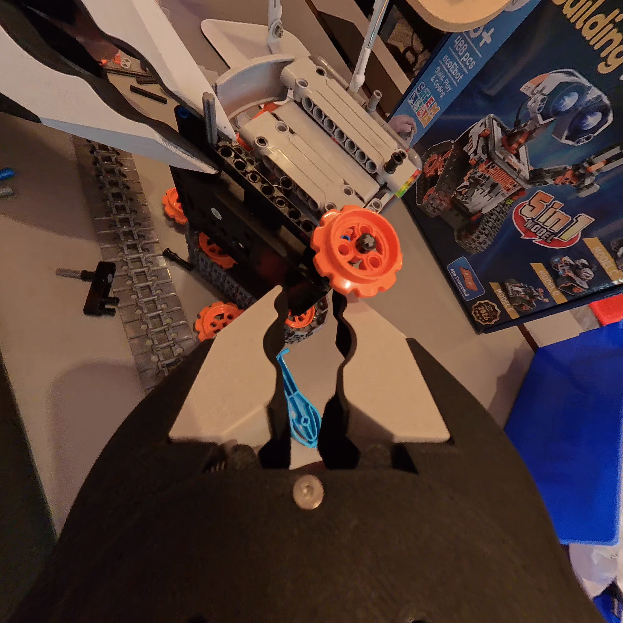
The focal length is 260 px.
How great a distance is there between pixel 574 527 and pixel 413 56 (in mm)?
2915

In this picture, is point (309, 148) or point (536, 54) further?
point (536, 54)

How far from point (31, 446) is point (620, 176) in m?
0.453

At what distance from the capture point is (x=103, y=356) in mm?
170

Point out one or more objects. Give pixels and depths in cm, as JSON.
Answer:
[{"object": "blue bin", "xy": [573, 421], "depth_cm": 23.6}, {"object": "kit box", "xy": [522, 168], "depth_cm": 26.2}, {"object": "orange wheel", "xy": [357, 249], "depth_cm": 10.4}]

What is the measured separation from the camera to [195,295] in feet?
0.685

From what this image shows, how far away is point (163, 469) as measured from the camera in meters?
0.056

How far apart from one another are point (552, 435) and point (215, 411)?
0.313m

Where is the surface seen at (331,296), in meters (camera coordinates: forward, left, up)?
(0.249, -0.019, 0.015)

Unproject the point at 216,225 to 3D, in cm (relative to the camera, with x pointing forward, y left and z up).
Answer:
(14.8, 5.4, 4.9)

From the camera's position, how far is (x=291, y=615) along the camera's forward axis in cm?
3.7

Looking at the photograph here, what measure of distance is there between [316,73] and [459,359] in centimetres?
29.9

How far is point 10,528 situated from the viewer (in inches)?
4.75

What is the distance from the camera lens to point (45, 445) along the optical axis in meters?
0.145

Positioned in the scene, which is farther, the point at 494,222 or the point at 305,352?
the point at 494,222

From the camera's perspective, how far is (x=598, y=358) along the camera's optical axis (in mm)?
277

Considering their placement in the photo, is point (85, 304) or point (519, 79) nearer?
point (85, 304)

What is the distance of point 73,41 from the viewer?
0.119 m
